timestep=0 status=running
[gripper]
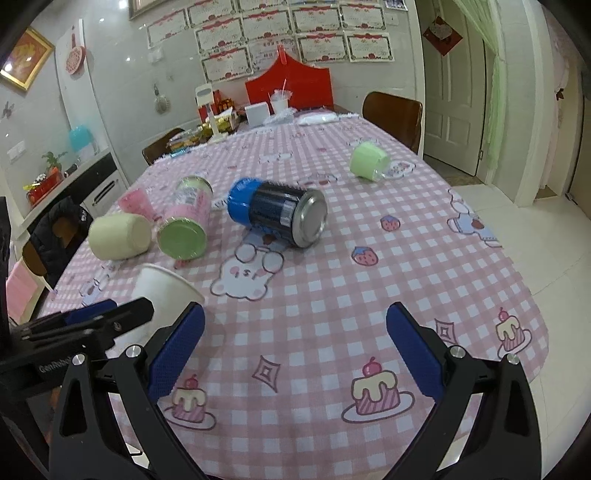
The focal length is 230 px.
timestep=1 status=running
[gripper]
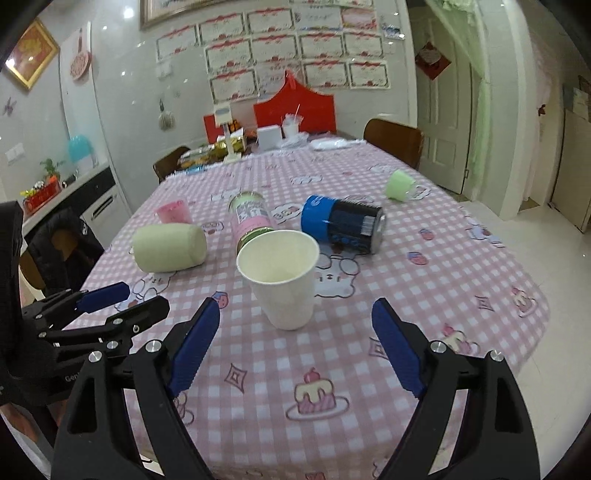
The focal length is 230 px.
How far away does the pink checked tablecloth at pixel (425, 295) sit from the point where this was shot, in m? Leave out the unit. 0.238
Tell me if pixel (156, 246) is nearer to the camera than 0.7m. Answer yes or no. Yes.
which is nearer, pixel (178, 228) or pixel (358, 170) pixel (178, 228)
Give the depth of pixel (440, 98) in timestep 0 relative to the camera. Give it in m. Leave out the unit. 1.535
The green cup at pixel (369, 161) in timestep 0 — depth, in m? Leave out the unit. 0.320
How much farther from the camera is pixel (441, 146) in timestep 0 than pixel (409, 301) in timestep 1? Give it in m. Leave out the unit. 1.588
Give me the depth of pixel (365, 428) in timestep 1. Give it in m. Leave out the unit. 0.135
